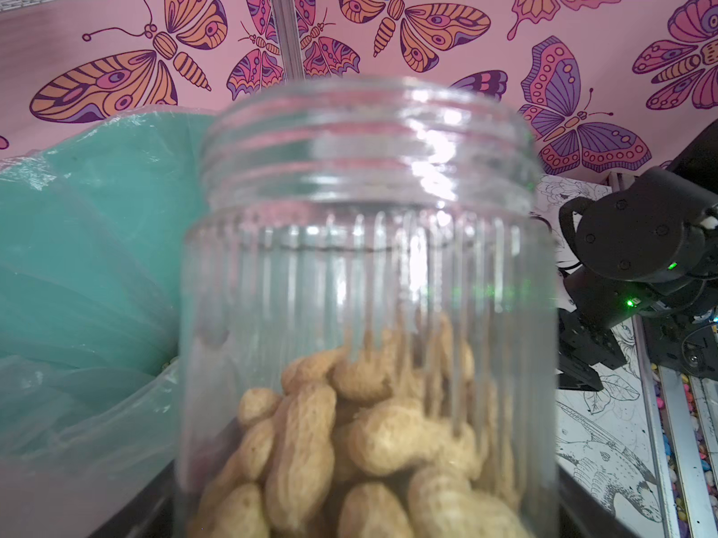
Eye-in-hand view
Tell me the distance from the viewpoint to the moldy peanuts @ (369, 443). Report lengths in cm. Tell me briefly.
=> Maybe 5.3 centimetres.
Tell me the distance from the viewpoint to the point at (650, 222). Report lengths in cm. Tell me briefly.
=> Maybe 18.1 centimetres.
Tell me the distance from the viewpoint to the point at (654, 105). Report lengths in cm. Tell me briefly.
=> Maybe 52.0 centimetres.
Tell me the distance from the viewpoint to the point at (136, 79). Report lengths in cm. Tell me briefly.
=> Maybe 45.5 centimetres.
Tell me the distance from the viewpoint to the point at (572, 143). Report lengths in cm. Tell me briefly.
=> Maybe 59.6 centimetres.
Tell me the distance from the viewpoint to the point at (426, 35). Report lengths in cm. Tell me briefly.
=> Maybe 56.2 centimetres.
